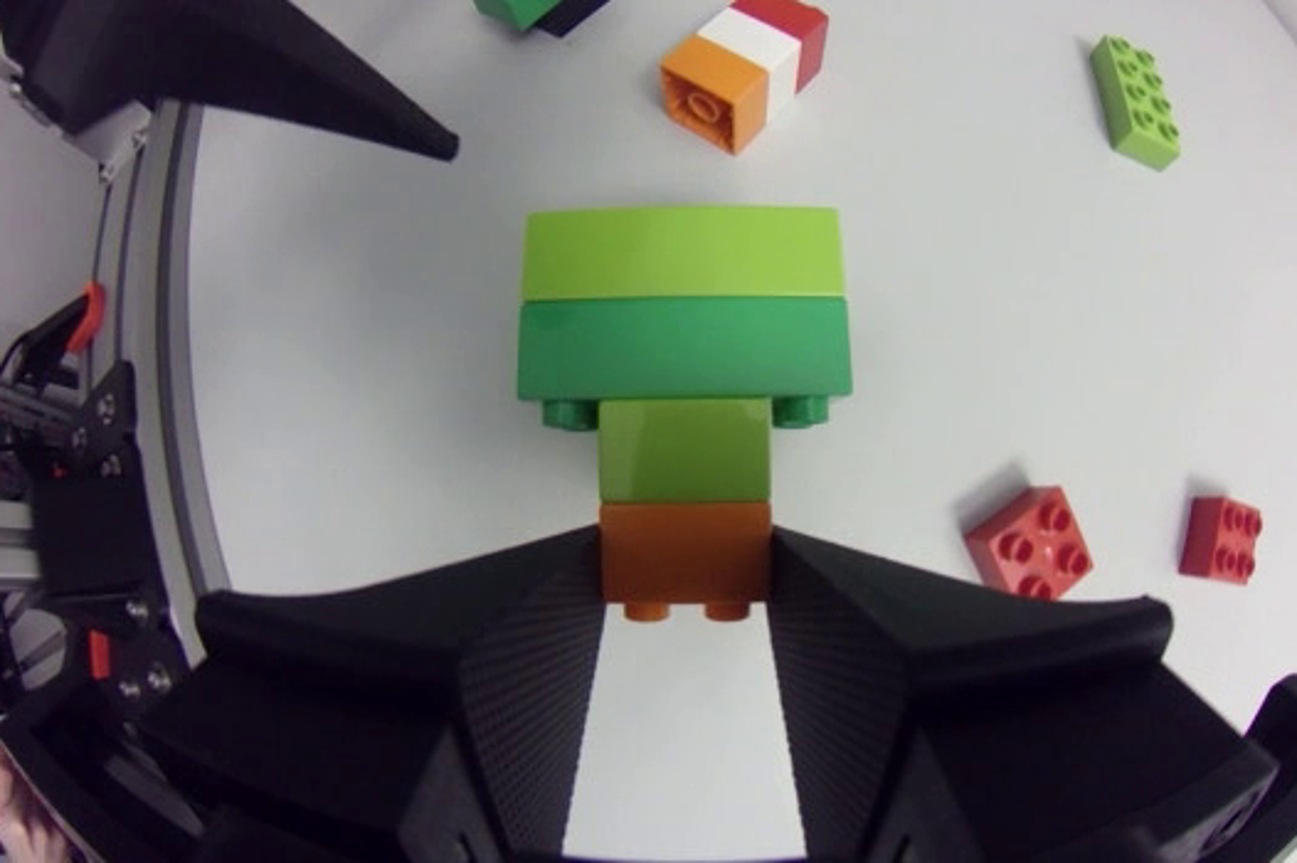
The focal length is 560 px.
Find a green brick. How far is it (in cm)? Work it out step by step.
Position in the image: (647, 250)
Edge pixels: (525, 255), (838, 249)
Apparent span = √((838 − 525)² + (255 − 249)²) = 313 px
Physical span ≈ 6.1 cm
Depth = focal length × physical span / apparent span = 560 × 6.1 / 313 = 10.9 cm
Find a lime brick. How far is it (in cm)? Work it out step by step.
Position in the image: (684, 447)
Edge pixels: (600, 451), (768, 451)
Apparent span = 768 − 600 = 168 px
Physical span ≈ 3.0 cm
Depth = focal length × physical span / apparent span = 560 × 3.0 / 168 = 10.0 cm
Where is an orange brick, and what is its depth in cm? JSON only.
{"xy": [684, 553], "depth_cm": 9.9}
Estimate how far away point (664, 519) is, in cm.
10.0
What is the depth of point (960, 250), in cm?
17.7
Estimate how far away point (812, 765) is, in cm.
6.6
